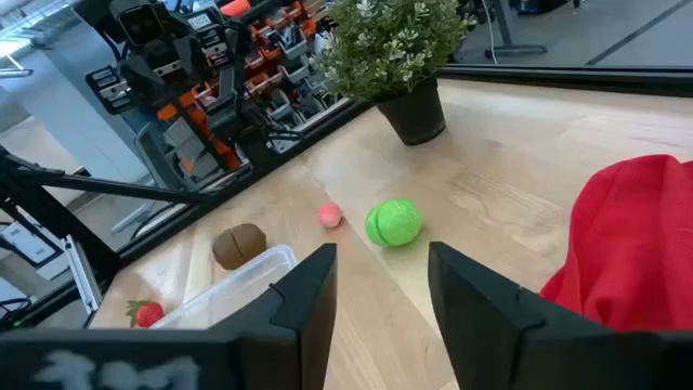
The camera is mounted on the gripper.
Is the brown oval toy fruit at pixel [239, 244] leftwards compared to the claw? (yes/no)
Yes.
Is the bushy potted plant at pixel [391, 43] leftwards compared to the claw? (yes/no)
No.
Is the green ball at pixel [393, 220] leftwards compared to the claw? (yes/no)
No.
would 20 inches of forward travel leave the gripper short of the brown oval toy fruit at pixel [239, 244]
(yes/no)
No.
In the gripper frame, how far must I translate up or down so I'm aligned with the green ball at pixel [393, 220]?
The up/down offset of the green ball at pixel [393, 220] from the tool axis, in the end effector's frame, is 7.3 centimeters down.
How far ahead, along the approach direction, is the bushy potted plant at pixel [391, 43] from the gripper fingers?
Roughly 31.4 centimeters ahead of the tips.
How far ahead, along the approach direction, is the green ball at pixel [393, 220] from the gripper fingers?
The green ball at pixel [393, 220]: 19.0 centimeters.
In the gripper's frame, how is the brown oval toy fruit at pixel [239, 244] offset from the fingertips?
You'd move 14.3 centimeters to the left, 14.7 centimeters down and 28.3 centimeters forward.
